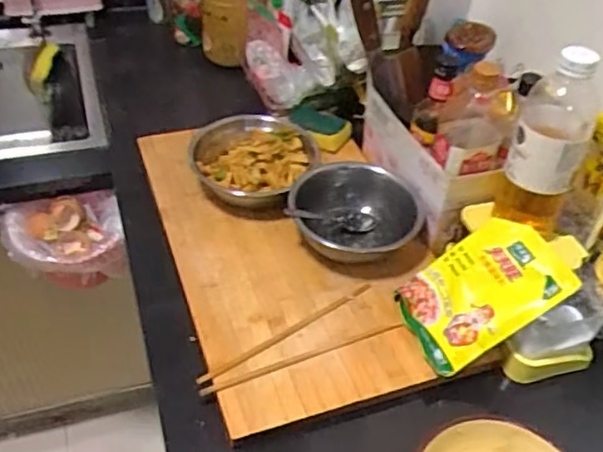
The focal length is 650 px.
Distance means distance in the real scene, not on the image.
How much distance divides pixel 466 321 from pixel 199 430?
1.065ft

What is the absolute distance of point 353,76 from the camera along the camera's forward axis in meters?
1.042

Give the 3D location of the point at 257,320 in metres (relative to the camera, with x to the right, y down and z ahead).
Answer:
(-0.054, 0.114, 0.785)

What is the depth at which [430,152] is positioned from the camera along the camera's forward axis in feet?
2.801

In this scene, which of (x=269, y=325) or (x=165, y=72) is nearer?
(x=269, y=325)

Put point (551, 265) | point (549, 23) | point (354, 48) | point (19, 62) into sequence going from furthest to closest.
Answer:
point (19, 62)
point (549, 23)
point (354, 48)
point (551, 265)

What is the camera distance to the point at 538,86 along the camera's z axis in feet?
2.442

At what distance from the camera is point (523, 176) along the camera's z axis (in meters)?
0.747

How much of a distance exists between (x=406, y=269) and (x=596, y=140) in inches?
11.11

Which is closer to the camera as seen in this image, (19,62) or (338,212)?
(338,212)

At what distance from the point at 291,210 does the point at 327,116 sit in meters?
0.294

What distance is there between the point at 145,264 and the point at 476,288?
1.596 ft

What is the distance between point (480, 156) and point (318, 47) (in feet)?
1.127

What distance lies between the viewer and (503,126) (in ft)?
2.716

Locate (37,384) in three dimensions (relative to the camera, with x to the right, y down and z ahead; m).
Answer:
(-0.511, 0.307, 1.252)

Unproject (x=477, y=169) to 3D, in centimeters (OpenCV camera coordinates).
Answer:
(22.4, -7.2, 82.1)

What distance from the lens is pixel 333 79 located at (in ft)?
3.469

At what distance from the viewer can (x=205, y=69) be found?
1.304 meters

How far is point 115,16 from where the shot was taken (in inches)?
56.11

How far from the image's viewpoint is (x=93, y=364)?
1.229 metres

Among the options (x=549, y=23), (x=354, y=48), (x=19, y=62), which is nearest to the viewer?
(x=354, y=48)

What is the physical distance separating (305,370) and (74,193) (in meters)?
0.506

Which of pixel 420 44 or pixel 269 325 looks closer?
pixel 269 325
